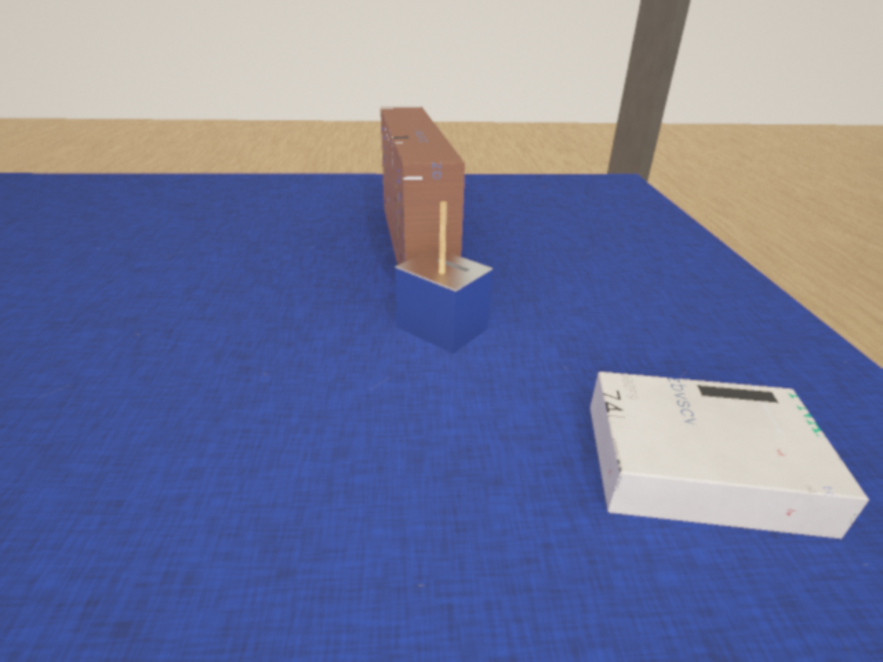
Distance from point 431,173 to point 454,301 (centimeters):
11.7 centimeters
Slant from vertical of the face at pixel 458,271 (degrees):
88 degrees
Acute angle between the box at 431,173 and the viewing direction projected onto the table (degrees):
11 degrees
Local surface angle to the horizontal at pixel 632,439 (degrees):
0 degrees
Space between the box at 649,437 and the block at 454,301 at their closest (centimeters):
11.6 centimeters
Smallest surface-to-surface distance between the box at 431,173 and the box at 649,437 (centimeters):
18.4 centimeters
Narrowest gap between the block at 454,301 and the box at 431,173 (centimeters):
1.3 centimeters
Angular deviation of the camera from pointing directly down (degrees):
57 degrees
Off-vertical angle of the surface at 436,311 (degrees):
0 degrees
